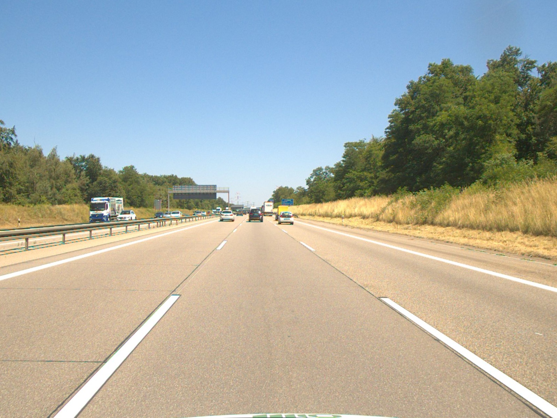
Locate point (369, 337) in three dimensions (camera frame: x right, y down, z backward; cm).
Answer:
(110, 148, -683)

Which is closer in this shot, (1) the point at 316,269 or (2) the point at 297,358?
(2) the point at 297,358

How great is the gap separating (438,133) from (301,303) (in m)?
66.3

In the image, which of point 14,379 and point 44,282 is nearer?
point 14,379

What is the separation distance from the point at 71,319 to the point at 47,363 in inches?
91.5

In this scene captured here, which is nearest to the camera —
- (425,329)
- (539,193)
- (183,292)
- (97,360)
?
(97,360)

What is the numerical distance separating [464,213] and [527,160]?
30.6 m

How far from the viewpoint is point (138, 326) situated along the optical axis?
7.26 m

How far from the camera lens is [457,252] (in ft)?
71.1

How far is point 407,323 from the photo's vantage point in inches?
306

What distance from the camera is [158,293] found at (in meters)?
10.1

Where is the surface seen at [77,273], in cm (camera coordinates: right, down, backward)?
(-466, 144, -1299)

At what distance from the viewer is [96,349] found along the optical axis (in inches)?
238

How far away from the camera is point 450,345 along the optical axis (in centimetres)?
655

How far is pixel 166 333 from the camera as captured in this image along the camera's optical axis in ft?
22.9

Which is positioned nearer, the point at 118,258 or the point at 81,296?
the point at 81,296

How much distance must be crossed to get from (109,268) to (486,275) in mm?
9485

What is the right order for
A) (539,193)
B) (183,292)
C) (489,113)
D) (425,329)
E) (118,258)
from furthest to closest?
(489,113)
(539,193)
(118,258)
(183,292)
(425,329)

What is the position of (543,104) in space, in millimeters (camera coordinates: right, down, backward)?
(16597, -6242, -35514)

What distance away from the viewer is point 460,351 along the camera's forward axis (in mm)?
6155

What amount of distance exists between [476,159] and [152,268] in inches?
2262

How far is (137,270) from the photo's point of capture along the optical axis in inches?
546

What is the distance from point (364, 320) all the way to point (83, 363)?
12.8ft
